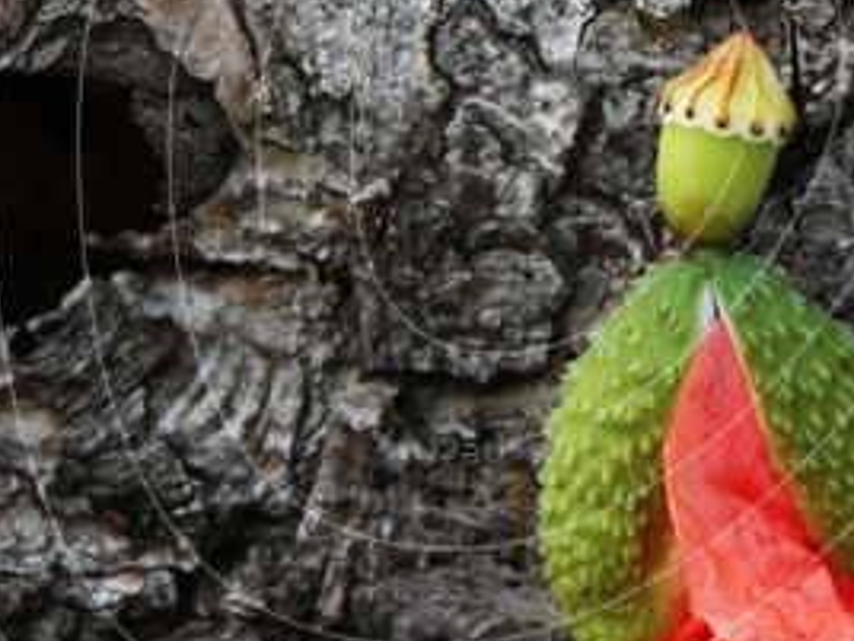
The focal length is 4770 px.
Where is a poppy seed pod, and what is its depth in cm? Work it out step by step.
Location: (721, 141)
Edges: (696, 243), (747, 33)
Apparent size = sqrt((747 - 696)**2 + (243 - 33)**2) = 216 px
Real size ~ 1.7 cm
Depth = focal length * real size / apparent size = 4770 * 1.7 / 216 = 37.5 cm
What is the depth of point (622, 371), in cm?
37.2
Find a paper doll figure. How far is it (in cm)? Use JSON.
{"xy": [740, 454], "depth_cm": 36.9}
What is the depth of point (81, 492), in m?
0.403
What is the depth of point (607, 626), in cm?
37.5
